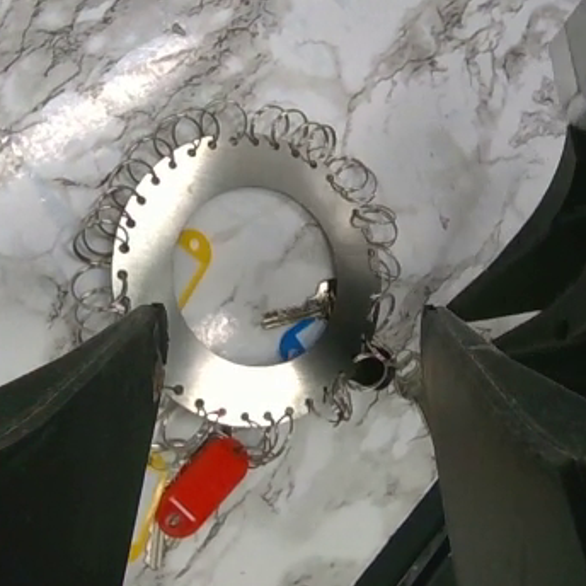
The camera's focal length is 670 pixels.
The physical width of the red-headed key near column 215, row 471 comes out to 23mm.
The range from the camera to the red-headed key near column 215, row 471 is 294mm.
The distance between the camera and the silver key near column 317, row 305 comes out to 341mm.
